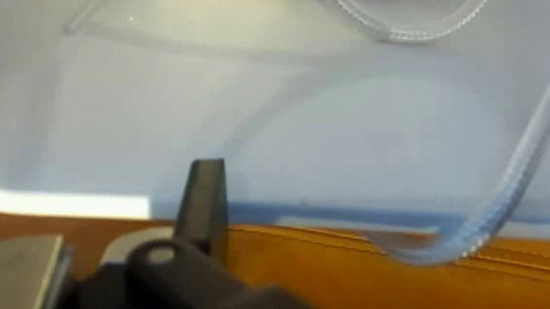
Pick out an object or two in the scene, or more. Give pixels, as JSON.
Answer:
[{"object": "thin white cord", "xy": [536, 139]}]

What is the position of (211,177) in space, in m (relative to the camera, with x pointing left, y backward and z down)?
(0.013, -0.146, 0.005)

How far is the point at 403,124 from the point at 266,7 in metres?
0.095

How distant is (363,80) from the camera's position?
8.93 inches

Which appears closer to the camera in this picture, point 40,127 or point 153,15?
point 40,127

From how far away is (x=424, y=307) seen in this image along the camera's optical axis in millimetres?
334

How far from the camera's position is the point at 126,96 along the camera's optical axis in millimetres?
213

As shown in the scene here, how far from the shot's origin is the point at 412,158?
18.9cm

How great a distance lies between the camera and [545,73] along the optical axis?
9.07 inches

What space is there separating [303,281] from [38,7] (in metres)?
0.178

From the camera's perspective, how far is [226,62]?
235 millimetres

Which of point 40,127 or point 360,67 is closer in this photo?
point 40,127

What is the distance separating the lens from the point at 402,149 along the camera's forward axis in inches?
7.58

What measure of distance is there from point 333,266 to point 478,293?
0.231 ft

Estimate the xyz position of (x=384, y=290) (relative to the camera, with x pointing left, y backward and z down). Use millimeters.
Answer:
(-52, -337, 63)

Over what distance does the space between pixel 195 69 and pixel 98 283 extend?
4.88 inches

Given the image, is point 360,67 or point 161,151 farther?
point 360,67

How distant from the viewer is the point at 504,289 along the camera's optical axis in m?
0.343
